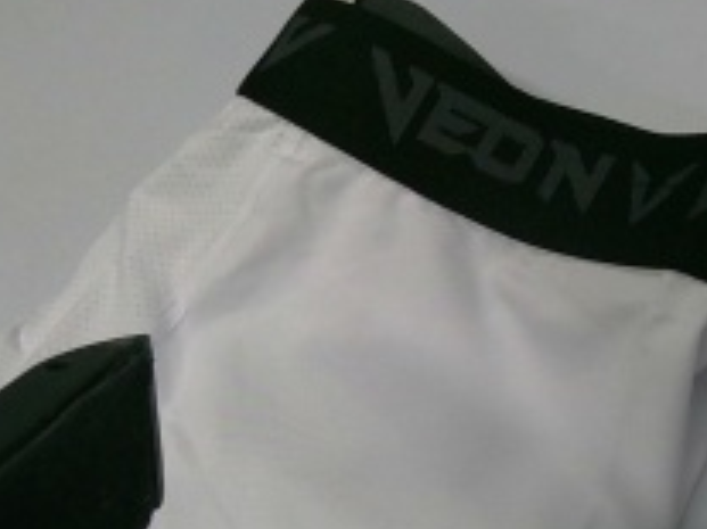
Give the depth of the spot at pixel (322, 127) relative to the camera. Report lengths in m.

0.207

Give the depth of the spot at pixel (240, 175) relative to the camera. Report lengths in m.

0.222

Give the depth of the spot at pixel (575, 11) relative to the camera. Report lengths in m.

0.249

